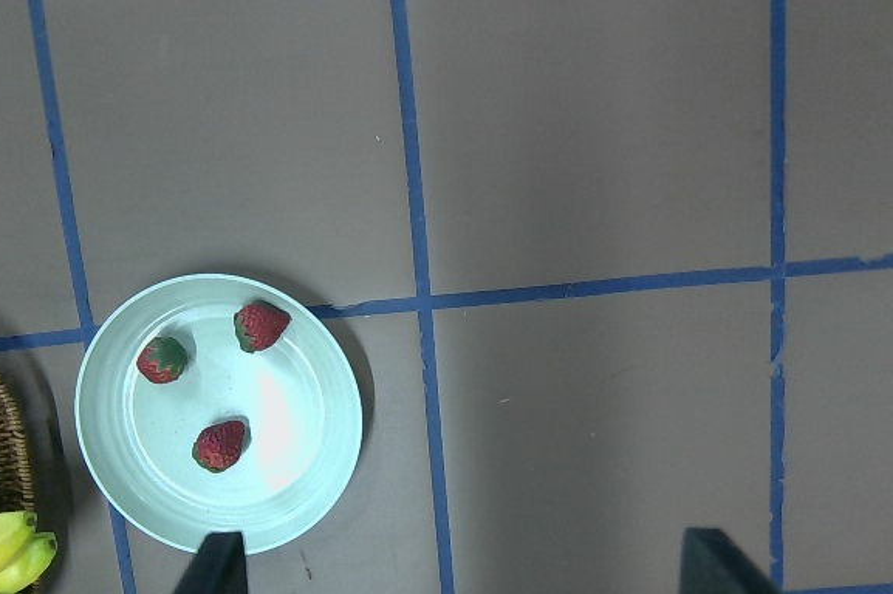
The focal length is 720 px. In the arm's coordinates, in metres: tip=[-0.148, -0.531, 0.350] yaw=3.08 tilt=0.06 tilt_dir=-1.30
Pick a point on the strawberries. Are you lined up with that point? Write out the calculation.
Strawberries: at (164, 359)
Where the gripper would land: (448, 349)
Gap right in the image ≈ -0.187 m
Gap up in the image ≈ -0.002 m
Image right, in the arm's axes = (cos(yaw), sin(yaw)) = (cos(3.08), sin(3.08)) = (-0.998, 0.062)
Image up, in the arm's axes = (-sin(yaw), cos(yaw)) = (-0.062, -0.998)
Move = gap right * image right + gap up * image up = -0.187 * (-0.998, 0.062) + (-0.002) * (-0.062, -0.998) = (0.187, -0.010) m
Goal = tip + move = (-0.148, -0.531) + (0.187, -0.010) = (0.039, -0.541) m
Distance to move = sqrt(0.187^2 + (-0.010)^2) = 0.187 m
Lined up (within 0.02 m)? 0.187 >= 0.02, so no
